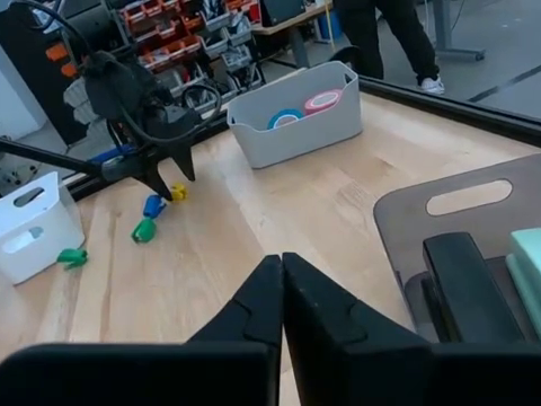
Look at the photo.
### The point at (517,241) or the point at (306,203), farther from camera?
The point at (306,203), I'd say.

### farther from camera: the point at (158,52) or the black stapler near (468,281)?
The farther one is the point at (158,52).

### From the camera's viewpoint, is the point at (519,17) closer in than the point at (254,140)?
No

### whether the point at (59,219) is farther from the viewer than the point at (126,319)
Yes

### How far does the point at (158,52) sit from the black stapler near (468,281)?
I get 236.8 centimeters.

